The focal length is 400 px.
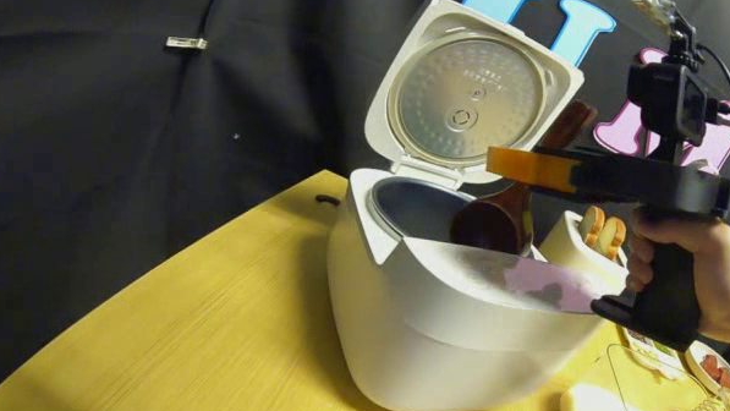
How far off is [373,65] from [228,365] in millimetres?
671

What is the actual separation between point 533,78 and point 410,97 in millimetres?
158

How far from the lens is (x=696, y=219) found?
0.181 meters

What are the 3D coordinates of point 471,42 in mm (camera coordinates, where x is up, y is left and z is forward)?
(219, -112, 405)

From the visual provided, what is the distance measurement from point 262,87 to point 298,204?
34.4 cm

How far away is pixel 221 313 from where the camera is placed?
1.262 ft

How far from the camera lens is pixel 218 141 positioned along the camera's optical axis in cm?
85.9

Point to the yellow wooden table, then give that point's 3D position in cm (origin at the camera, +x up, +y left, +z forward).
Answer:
(218, 359), at (-15.5, 14.4, 32.4)

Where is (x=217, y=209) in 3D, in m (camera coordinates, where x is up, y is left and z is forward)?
(-0.001, 0.366, 0.919)

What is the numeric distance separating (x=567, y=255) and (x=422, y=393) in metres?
0.352

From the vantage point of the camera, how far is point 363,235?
34.6 centimetres

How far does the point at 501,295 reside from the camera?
24.9 centimetres

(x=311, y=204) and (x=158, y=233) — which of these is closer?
(x=311, y=204)

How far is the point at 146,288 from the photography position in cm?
37.7

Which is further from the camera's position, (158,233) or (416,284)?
(158,233)

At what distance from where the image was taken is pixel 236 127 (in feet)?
2.802

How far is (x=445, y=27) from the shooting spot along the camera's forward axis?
390mm

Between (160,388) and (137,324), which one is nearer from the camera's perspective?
(160,388)
